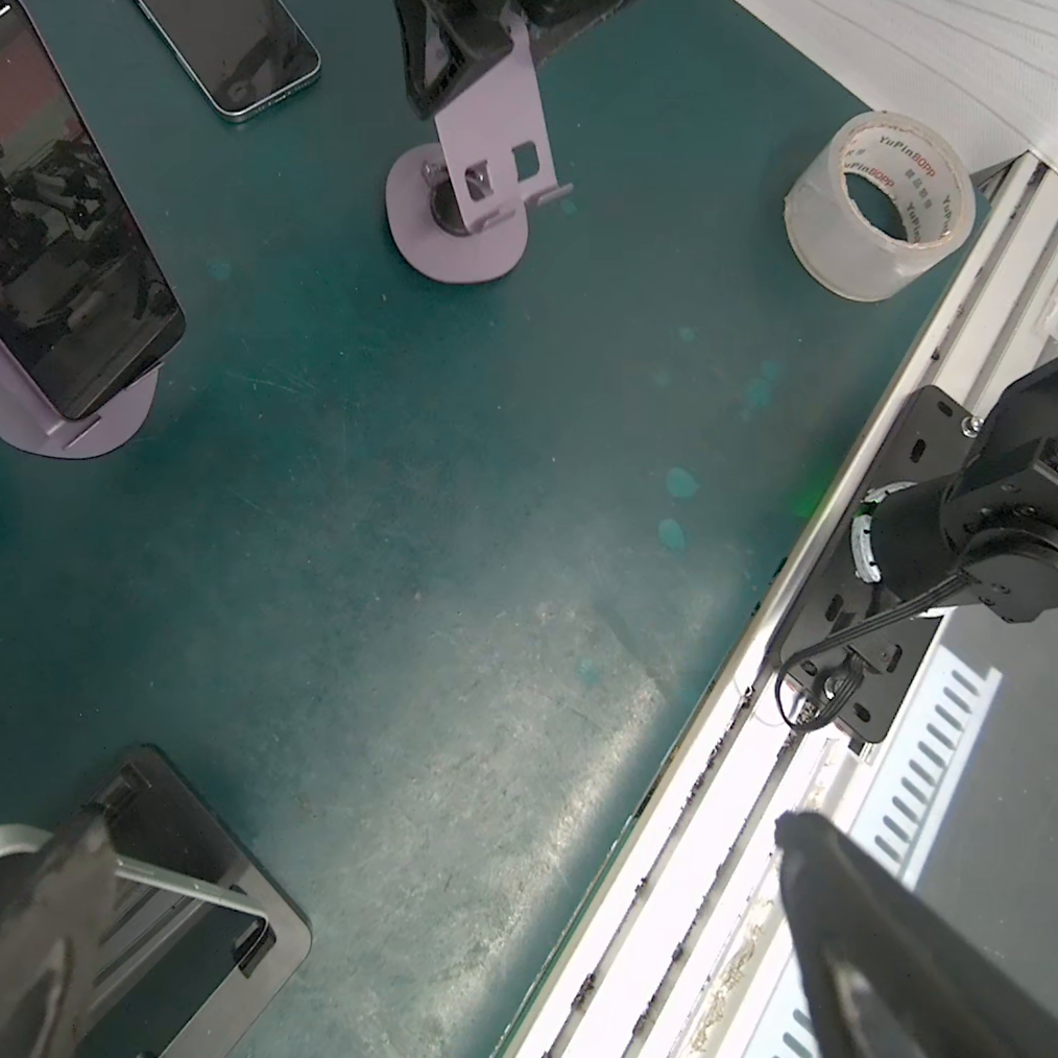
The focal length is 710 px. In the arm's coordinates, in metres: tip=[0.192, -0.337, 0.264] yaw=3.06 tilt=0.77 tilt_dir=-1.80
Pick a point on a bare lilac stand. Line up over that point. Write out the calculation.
Bare lilac stand: at (494, 117)
Going straight down, the gripper lands at: (361, 737)
Gap right in the picture ≈ 0.051 m
Gap up in the picture ≈ 0.263 m
Picture right, in the arm's axes = (cos(yaw), sin(yaw)) = (cos(3.06), sin(3.06)) = (-0.997, 0.082)
Picture up, in the arm's axes = (-sin(yaw), cos(yaw)) = (-0.082, -0.997)
Move = gap right * picture right + gap up * picture up = 0.051 * (-0.997, 0.082) + 0.263 * (-0.082, -0.997) = (-0.072, -0.258) m
Goal = tip + move = (0.192, -0.337) + (-0.072, -0.258) = (0.120, -0.595) m
Distance to move = sqrt((-0.072)^2 + (-0.258)^2) = 0.268 m
Lined up to begin with (within 0.02 m)? 0.268 >= 0.02, so no
